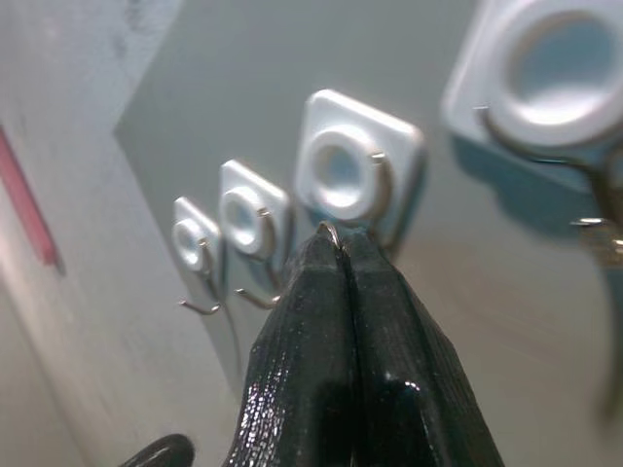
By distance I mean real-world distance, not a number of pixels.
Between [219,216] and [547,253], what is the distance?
135 mm

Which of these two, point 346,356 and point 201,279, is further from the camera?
point 201,279

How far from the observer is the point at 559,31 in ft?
0.229

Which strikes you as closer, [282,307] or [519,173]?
[282,307]

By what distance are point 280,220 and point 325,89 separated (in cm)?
5.4

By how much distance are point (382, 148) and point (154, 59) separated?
0.131m

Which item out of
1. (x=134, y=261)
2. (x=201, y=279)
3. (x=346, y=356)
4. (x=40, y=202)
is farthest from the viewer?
(x=40, y=202)

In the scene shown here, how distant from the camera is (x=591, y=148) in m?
0.073

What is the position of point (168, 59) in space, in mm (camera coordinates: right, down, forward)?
(-63, -75, 175)

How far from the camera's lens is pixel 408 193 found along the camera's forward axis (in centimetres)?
10.9

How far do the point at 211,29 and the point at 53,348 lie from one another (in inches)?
34.64

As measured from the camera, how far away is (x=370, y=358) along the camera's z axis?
0.200 ft

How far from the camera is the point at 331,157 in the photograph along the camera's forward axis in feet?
0.398

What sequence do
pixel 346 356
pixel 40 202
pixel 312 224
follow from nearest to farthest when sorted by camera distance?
pixel 346 356, pixel 312 224, pixel 40 202

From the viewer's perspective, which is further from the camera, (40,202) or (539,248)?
(40,202)

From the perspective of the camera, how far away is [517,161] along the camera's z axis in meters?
0.087

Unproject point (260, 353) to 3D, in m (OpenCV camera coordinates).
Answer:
(-0.008, 0.019, 0.062)

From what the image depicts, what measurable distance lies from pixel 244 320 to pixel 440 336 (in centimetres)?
15.2

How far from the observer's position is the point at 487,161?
0.092 meters

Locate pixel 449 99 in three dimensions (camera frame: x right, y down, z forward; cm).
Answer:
(3.2, -3.0, 9.1)

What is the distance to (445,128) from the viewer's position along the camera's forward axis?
0.096m

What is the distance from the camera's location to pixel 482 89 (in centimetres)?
8.2

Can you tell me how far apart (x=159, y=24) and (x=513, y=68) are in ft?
0.501
